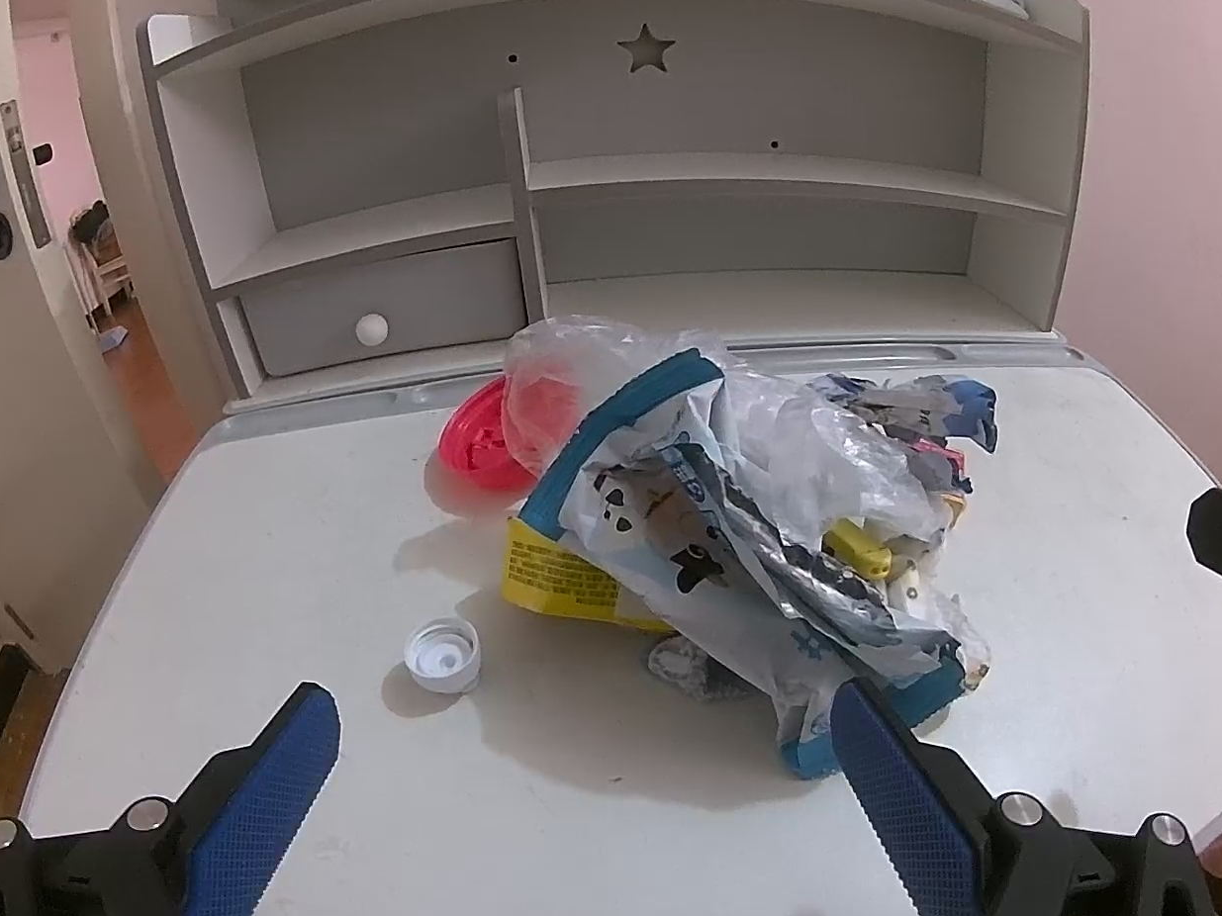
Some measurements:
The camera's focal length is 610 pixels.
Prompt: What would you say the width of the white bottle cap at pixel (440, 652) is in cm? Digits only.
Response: 3.0

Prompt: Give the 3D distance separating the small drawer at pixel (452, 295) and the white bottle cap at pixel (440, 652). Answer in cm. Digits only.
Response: 29.4

